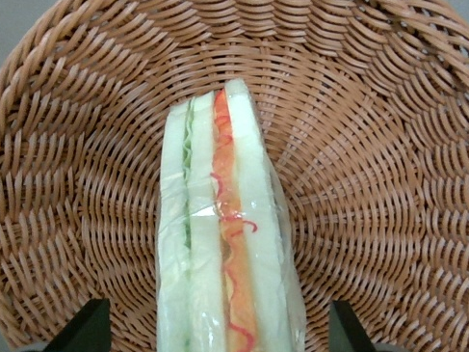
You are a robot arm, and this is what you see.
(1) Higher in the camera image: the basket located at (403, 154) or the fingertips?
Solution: the basket located at (403, 154)
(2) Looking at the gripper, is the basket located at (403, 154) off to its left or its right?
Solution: right
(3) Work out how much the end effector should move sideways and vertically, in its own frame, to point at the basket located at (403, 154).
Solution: right by 4.0 inches, then up by 2.4 inches
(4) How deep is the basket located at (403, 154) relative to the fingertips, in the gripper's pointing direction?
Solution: 2.5 inches
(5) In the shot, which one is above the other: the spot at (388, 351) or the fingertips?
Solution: the fingertips
